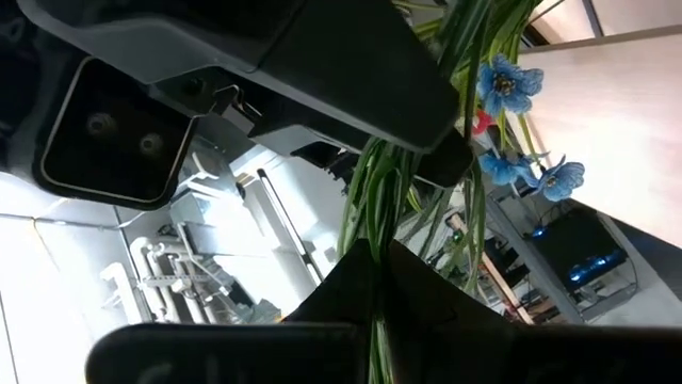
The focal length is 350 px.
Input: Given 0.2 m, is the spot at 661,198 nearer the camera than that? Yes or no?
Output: no
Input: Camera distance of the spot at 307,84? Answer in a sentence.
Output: The estimated depth of the spot at 307,84 from the camera is 0.061 m.
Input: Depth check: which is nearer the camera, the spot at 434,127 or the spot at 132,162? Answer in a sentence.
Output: Of the two, the spot at 434,127 and the spot at 132,162, the one nearest the camera is the spot at 434,127.
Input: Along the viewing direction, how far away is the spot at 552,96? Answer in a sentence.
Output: The z-distance from the camera to the spot at 552,96 is 0.337 m.
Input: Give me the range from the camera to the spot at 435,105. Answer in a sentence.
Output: From the lens, the spot at 435,105 is about 0.073 m away.
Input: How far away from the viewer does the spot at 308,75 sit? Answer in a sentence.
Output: The range from the camera to the spot at 308,75 is 0.061 m.
